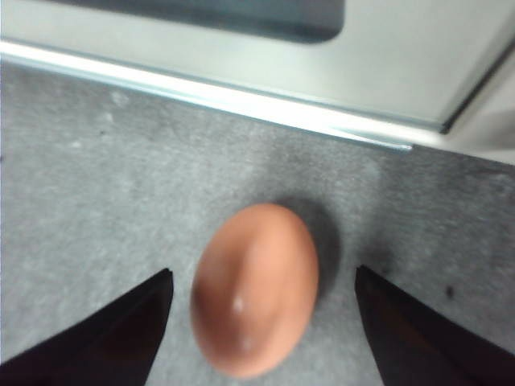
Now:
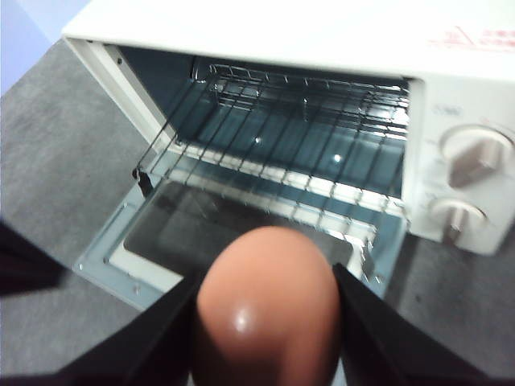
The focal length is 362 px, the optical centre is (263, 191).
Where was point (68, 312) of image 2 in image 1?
out of view
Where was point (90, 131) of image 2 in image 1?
out of view
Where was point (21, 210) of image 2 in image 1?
out of view
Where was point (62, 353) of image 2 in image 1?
out of view
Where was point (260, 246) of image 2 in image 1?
moved
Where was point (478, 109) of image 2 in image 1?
out of view
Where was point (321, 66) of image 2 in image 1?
out of view
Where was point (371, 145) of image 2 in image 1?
out of view
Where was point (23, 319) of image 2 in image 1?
out of view
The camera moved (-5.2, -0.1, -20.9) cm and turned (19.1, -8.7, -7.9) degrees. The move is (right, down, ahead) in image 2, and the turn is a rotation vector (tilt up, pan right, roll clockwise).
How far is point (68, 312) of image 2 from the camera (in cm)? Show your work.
In image 1: out of view, so can't triangulate
Depth by eye ~ 39.7 cm
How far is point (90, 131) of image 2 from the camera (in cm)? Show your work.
In image 1: out of view, so can't triangulate
Depth by eye ~ 56.4 cm
